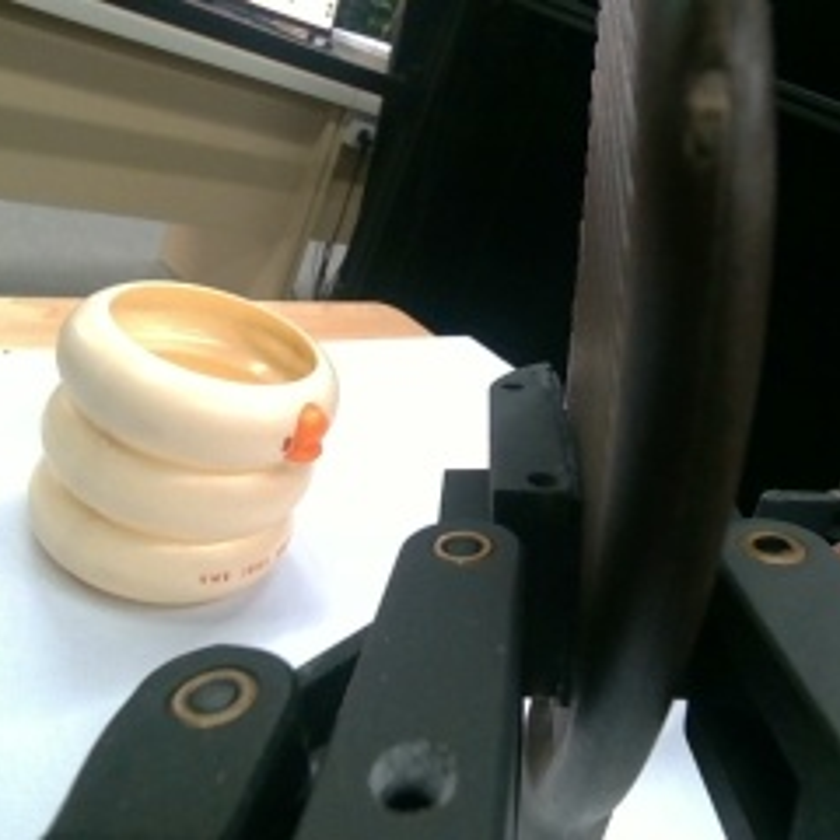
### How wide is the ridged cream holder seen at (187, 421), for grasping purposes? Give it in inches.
3.8 in

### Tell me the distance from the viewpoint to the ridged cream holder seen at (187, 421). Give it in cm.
25.3 cm

